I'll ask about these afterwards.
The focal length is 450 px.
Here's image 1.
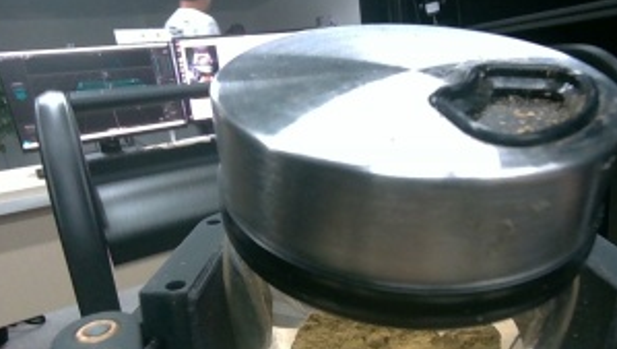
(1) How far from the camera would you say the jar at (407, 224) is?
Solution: The camera sees the jar at (407, 224) at a depth of 1.9 inches.
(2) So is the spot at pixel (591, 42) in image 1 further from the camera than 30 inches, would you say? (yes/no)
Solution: Yes.
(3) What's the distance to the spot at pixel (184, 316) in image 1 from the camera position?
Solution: The depth of the spot at pixel (184, 316) in image 1 is 2.7 inches.
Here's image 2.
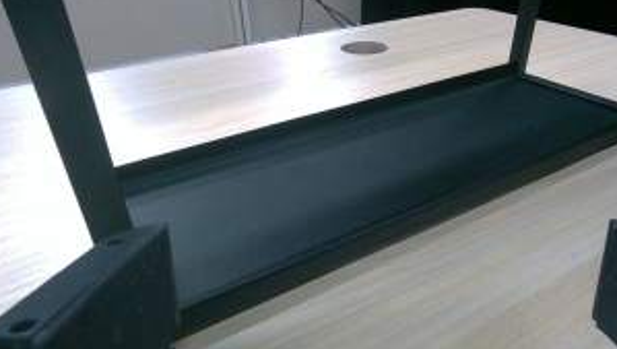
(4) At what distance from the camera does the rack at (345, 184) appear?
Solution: The depth of the rack at (345, 184) is 8.9 inches.
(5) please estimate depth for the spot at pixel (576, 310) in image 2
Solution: The distance between the camera and the spot at pixel (576, 310) in image 2 comes out to 6.1 inches.
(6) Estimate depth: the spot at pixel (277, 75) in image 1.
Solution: By my estimate, the spot at pixel (277, 75) in image 1 is 2.7 inches from the camera.
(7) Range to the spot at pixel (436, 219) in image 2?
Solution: The distance from the camera to the spot at pixel (436, 219) in image 2 is 8.0 inches.
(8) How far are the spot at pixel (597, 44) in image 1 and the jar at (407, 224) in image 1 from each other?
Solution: Straight-line distance, the spot at pixel (597, 44) in image 1 to the jar at (407, 224) in image 1: 48.9 inches.
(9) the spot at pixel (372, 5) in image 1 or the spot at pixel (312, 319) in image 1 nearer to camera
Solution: Of the spot at pixel (372, 5) in image 1 and the spot at pixel (312, 319) in image 1, nearest the camera position is the spot at pixel (312, 319) in image 1.
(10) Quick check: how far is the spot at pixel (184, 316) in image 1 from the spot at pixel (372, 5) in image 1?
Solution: Measured in 3D, the distance from the spot at pixel (184, 316) in image 1 to the spot at pixel (372, 5) in image 1 is 58.6 inches.
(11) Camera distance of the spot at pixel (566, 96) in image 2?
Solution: The distance between the lens and the spot at pixel (566, 96) in image 2 is 12.3 inches.
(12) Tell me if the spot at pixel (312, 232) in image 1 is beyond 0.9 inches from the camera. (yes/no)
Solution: Yes.
